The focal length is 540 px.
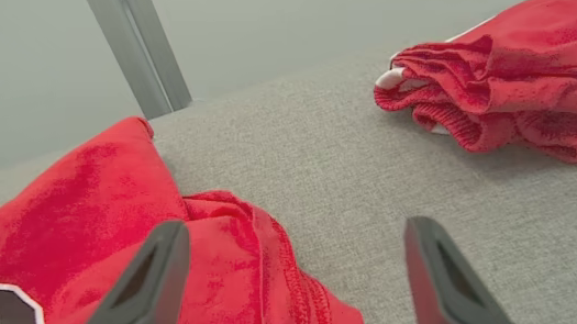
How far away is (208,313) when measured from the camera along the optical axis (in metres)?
0.18

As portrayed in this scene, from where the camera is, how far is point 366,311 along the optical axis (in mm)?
214

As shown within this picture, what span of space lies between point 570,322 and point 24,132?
0.73 metres

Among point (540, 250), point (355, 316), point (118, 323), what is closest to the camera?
point (118, 323)

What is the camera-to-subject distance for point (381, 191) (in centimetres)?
27.4

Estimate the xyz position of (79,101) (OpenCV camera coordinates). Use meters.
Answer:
(-0.287, -0.082, 0.740)

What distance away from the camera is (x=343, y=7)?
2.440ft

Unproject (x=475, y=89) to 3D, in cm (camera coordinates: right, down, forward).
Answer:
(8.5, -3.3, 25.1)

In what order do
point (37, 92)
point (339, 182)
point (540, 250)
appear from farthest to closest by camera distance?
point (37, 92), point (339, 182), point (540, 250)

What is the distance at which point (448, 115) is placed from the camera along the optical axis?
277mm

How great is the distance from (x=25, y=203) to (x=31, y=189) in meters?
0.01

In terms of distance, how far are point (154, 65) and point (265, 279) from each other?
611 millimetres

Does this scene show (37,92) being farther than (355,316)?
Yes

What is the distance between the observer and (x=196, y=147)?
0.37 metres

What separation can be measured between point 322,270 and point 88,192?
12.2 cm

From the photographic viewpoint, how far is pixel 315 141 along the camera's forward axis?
33.2 cm

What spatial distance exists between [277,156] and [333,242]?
91 mm

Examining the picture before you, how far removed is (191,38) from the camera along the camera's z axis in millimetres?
736

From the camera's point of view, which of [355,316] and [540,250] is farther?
[540,250]

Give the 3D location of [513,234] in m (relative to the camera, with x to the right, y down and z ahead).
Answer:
(0.095, 0.031, 0.229)

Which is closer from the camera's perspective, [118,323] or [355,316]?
[118,323]

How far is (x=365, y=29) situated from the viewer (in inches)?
30.06

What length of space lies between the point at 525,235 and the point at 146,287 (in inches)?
7.38
